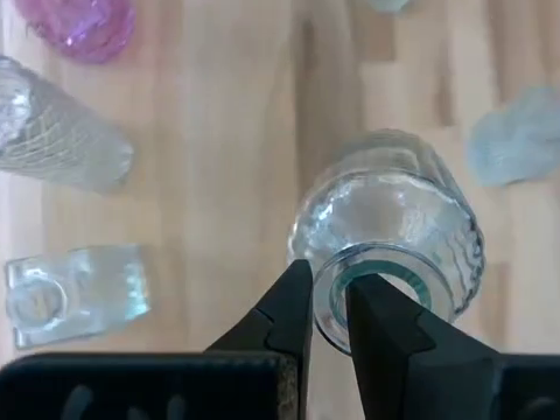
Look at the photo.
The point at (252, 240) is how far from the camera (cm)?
28.9

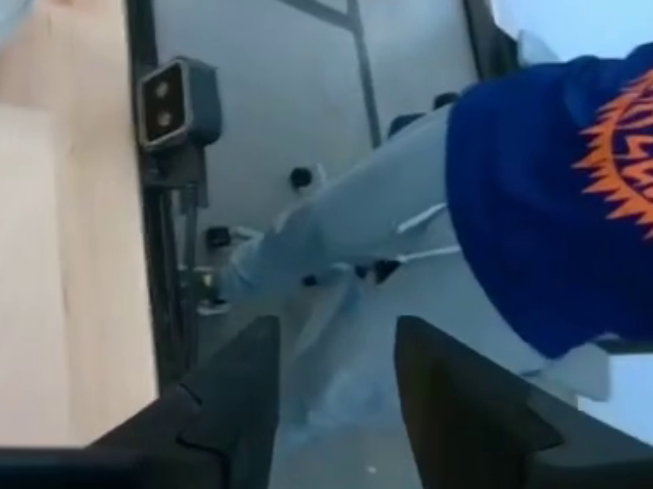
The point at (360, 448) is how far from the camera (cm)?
170.4

